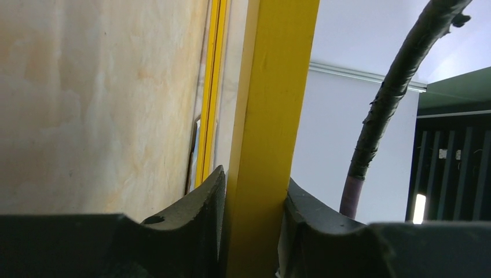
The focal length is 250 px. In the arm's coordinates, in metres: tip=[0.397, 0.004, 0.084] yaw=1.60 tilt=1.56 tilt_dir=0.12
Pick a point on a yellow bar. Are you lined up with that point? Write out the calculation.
Yellow bar: pixel (280, 25)
Where the gripper would land if it went straight down: (128, 161)
Gap right in the image ≈ 0.088 m
Gap up in the image ≈ 0.009 m
Image right, in the arm's axes = (cos(yaw), sin(yaw)) = (cos(1.60), sin(1.60)) = (-0.029, 1.000)
Image up, in the arm's axes = (-sin(yaw), cos(yaw)) = (-1.000, -0.029)
Move = gap right × image right + gap up × image up = 0.088 × (-0.029, 1.000) + 0.009 × (-1.000, -0.029) = (-0.012, 0.088) m
New position = tip + move = (0.397, 0.004) + (-0.012, 0.088) = (0.385, 0.092) m
Length of the move = √((-0.012)² + 0.088²) = 0.089 m
Lined up (within 0.02 m)? 0.089 ≥ 0.02, so no
